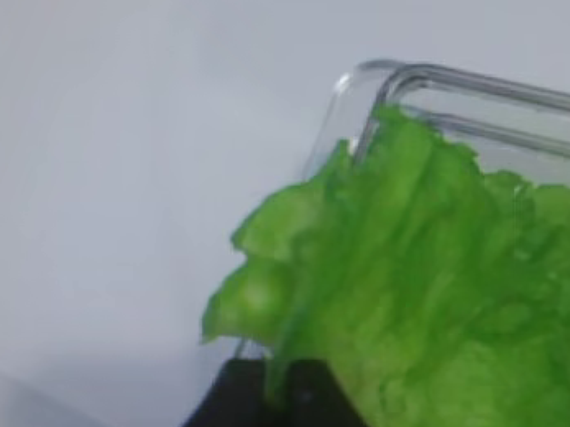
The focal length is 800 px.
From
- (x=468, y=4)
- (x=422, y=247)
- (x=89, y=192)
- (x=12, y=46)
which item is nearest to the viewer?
(x=422, y=247)

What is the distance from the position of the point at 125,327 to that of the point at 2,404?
4.9 centimetres

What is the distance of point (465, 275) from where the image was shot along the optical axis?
0.171 meters

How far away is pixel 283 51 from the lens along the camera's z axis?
0.852 feet

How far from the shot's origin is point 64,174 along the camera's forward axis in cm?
27.4

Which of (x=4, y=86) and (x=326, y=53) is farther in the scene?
(x=4, y=86)

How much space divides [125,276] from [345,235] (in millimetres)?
122

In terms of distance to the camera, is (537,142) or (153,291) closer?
(537,142)

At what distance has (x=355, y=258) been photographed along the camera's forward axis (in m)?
0.156

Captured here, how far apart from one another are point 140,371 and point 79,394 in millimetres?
22

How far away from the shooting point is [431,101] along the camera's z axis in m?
0.168

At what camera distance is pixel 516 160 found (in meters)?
0.178

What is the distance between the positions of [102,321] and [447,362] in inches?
5.00

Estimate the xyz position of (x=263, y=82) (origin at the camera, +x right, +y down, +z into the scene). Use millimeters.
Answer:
(-7, -42, 259)

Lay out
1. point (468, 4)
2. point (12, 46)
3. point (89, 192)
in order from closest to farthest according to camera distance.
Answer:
point (468, 4)
point (89, 192)
point (12, 46)

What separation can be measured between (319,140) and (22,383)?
0.406ft

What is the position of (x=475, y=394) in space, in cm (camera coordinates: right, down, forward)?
(4.0, 3.8, 16.7)

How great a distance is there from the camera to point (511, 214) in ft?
0.576

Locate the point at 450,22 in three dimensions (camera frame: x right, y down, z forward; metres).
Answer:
(0.050, -0.057, 0.244)

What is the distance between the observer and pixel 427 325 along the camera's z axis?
167 mm

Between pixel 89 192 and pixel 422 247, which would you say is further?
pixel 89 192

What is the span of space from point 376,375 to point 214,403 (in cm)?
6.8

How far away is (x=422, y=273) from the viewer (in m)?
0.166
